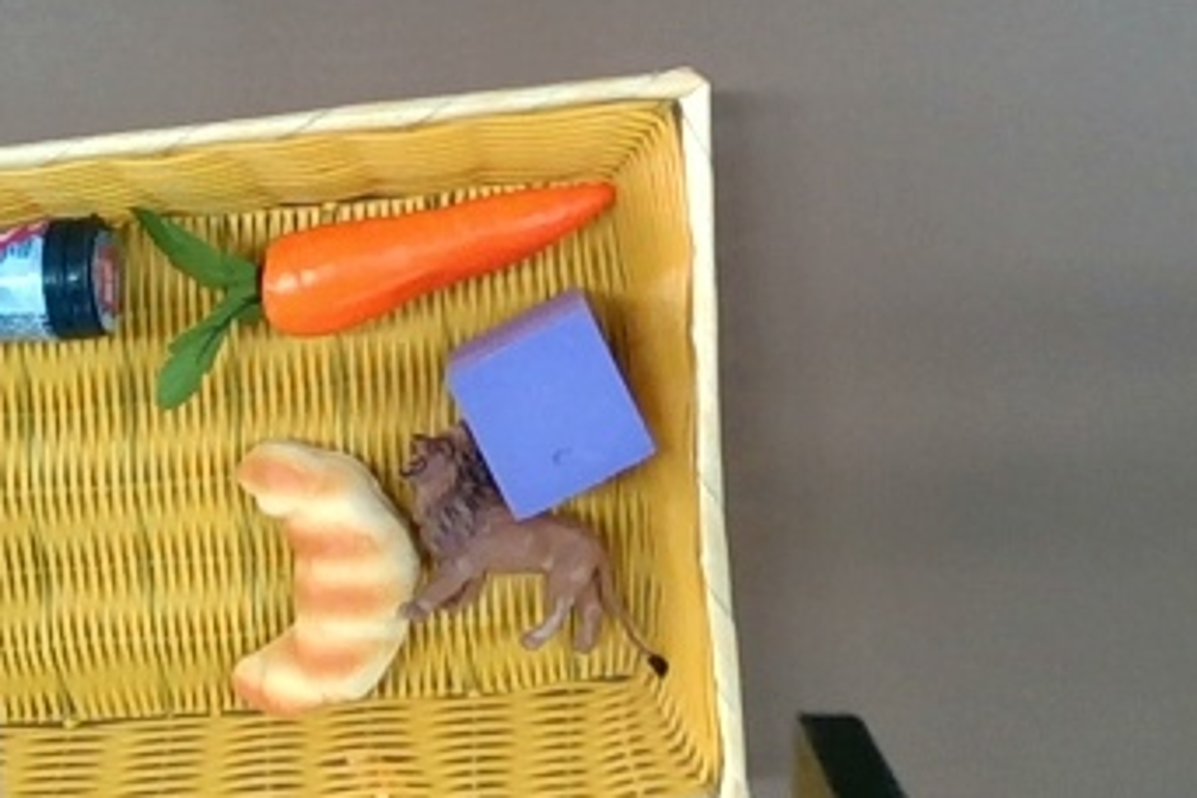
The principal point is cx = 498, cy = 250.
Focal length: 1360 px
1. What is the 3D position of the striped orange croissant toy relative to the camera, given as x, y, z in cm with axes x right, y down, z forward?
[-6.8, 16.4, 54.8]
